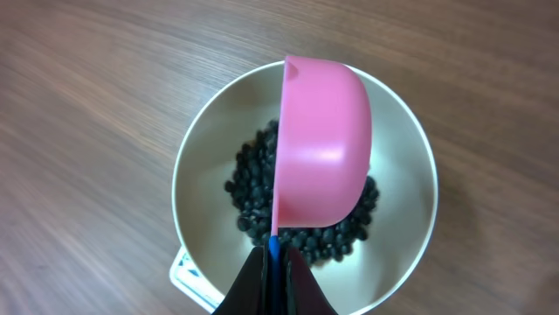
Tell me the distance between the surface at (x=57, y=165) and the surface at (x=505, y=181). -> 49.3 cm
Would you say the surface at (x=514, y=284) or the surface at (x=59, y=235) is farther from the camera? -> The surface at (x=59, y=235)
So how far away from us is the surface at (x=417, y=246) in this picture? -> 15.9 cm
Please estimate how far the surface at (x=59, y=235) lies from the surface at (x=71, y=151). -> 10.4 cm
